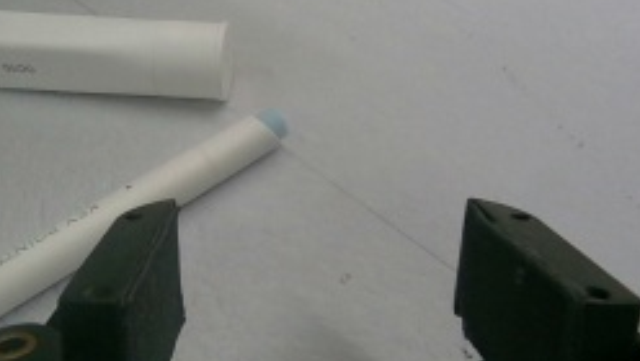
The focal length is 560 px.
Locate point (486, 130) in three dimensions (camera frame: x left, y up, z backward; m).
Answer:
(-0.054, 0.016, -0.191)

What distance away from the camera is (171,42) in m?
0.172

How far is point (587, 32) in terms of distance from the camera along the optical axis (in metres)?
0.234

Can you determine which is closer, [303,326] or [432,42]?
[303,326]

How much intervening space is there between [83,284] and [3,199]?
0.340 ft

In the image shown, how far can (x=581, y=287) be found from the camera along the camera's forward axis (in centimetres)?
7.2

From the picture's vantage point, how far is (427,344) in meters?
0.138

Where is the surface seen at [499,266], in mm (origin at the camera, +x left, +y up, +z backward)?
(-27, -13, -86)

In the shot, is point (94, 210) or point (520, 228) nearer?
point (520, 228)

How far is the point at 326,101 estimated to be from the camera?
0.193 meters

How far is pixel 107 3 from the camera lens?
8.64 inches

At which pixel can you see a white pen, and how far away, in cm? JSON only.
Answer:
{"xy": [34, 253], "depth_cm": 13.1}

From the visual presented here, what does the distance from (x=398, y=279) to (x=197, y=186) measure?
60 mm

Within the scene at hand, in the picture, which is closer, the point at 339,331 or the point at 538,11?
the point at 339,331

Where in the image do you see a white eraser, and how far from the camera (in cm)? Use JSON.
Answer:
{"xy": [86, 55], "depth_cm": 17.0}

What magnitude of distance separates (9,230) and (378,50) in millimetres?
140

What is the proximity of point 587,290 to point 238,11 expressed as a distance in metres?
0.183

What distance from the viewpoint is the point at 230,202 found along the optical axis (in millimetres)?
161

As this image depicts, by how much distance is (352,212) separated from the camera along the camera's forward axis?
16.2 centimetres
